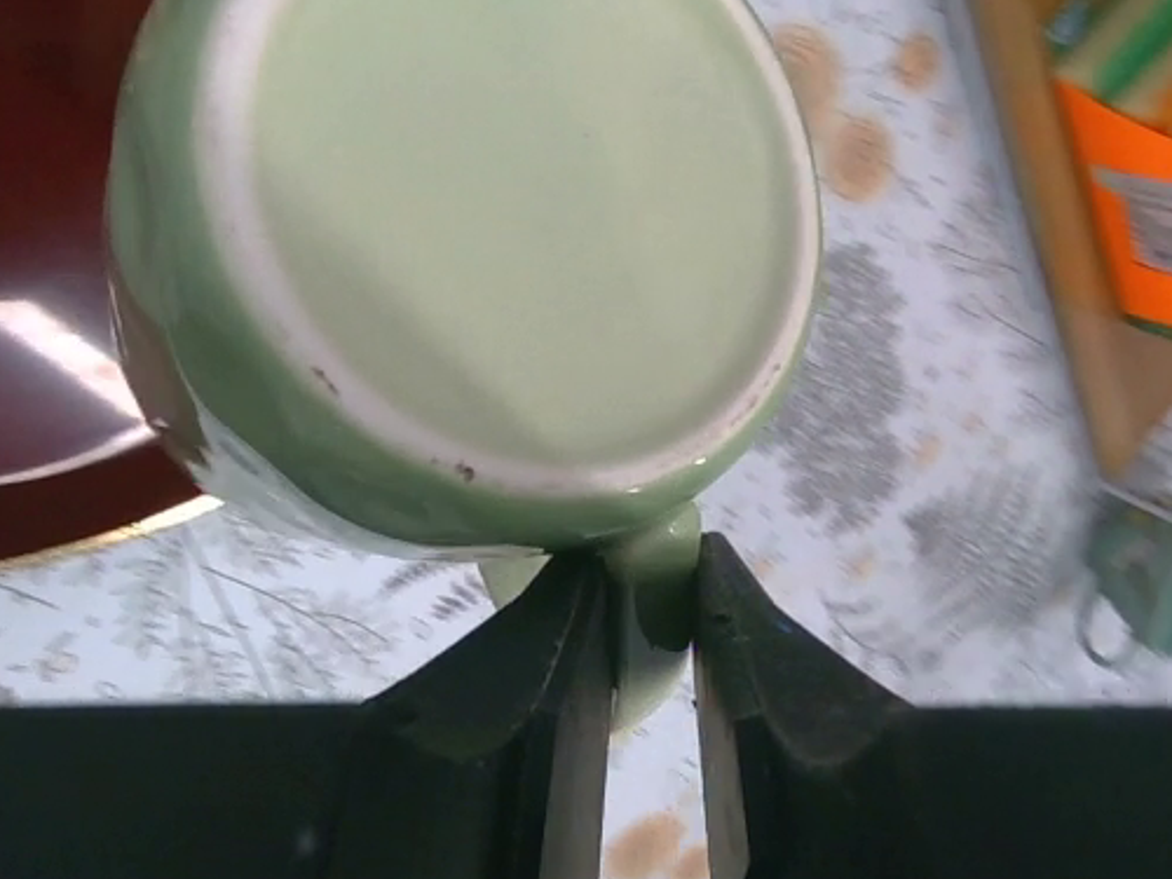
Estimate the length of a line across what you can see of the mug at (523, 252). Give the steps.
Real size ≈ 7.6 cm
Opposite edges: (138, 33), (778, 397)
Apparent size = √((778 - 138)² + (397 - 33)²) = 736 px
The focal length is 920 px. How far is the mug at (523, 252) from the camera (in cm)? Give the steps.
Depth = focal length × real size / apparent size = 920 × 7.6 / 736 = 9.5 cm
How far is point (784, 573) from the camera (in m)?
0.390
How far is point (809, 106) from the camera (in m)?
0.303
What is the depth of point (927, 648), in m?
0.470
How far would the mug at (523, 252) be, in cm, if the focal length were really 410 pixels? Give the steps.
Depth = focal length × real size / apparent size = 410 × 7.6 / 736 = 4.2 cm
